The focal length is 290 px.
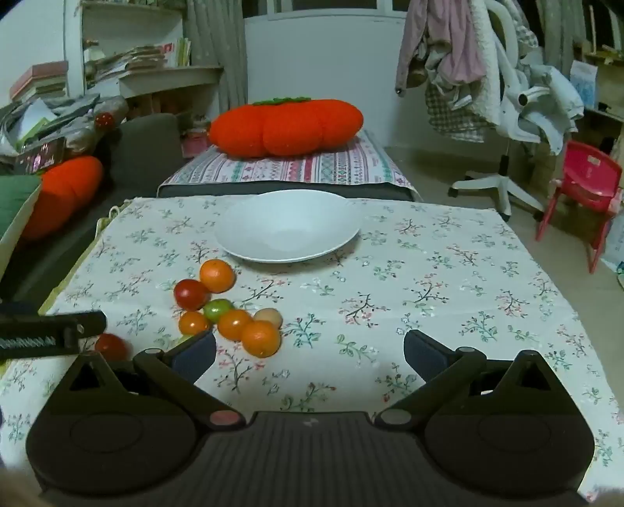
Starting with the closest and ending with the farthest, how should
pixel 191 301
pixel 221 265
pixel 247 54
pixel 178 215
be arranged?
pixel 191 301 < pixel 221 265 < pixel 178 215 < pixel 247 54

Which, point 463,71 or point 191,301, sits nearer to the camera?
point 191,301

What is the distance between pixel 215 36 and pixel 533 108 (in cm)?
190.7

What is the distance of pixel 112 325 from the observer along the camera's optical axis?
1.037ft

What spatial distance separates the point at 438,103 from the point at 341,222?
3.400ft

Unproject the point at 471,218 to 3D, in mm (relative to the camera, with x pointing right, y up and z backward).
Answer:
(285, 82, -451)

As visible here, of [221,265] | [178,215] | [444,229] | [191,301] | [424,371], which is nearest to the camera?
[424,371]

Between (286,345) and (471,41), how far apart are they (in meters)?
1.187

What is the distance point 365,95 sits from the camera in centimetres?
165.9

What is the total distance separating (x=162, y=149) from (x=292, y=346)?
67.2cm

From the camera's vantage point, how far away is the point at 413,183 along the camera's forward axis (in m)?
1.596

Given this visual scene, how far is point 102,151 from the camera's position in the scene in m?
0.561

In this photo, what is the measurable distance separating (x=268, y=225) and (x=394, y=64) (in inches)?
67.86

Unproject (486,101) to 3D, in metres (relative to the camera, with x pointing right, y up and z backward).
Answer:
(0.672, 0.621, -0.823)

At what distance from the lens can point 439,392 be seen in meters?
0.063

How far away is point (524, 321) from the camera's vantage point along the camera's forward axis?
0.769 ft

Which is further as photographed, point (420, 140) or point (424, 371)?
point (420, 140)

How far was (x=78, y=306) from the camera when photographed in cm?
35.6

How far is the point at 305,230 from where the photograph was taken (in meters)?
0.454

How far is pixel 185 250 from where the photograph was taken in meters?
0.471

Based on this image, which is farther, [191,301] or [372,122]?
[372,122]

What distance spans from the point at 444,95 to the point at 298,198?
0.850 meters

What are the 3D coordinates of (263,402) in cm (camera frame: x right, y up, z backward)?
(-3.7, -11.1, -21.3)
